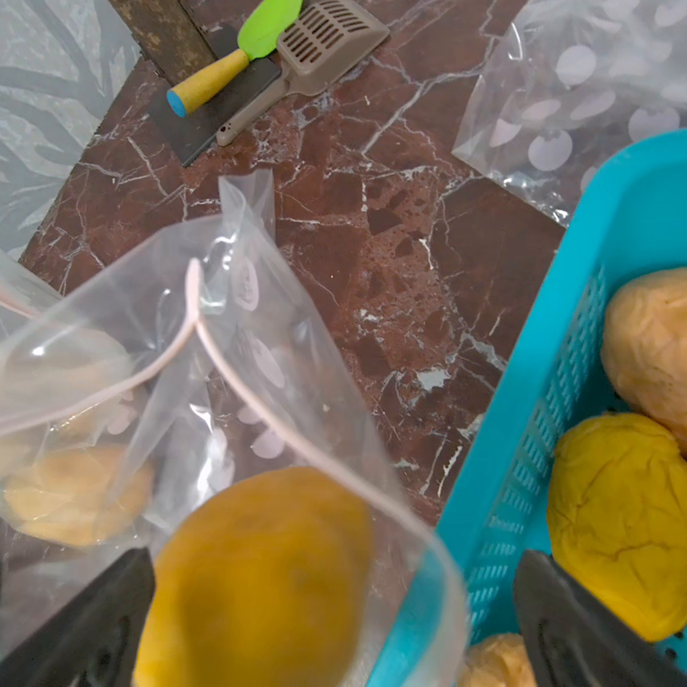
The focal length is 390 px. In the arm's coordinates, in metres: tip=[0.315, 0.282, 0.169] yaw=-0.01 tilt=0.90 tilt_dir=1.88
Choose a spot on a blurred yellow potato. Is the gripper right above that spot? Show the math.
Blurred yellow potato: at (264, 582)
Where the gripper would land: (429, 535)
Offset right in the image ≈ -0.019 m
Offset up in the image ≈ -0.004 m
Image right, in the arm's axes = (cos(yaw), sin(yaw)) = (cos(-0.01), sin(-0.01)) = (1.000, -0.010)
Image up, in the arm's axes = (-sin(yaw), cos(yaw)) = (0.010, 1.000)
Move = offset right × image right + offset up × image up = -0.019 × (1.000, -0.010) + (-0.004) × (0.010, 1.000) = (-0.019, -0.004) m
Target = tip + move = (0.315, 0.282) + (-0.019, -0.004) = (0.296, 0.278) m
Distance to move = √((-0.019)² + (-0.004)²) = 0.019 m
Lined up (within 0.02 m)? 0.019 < 0.02, so yes
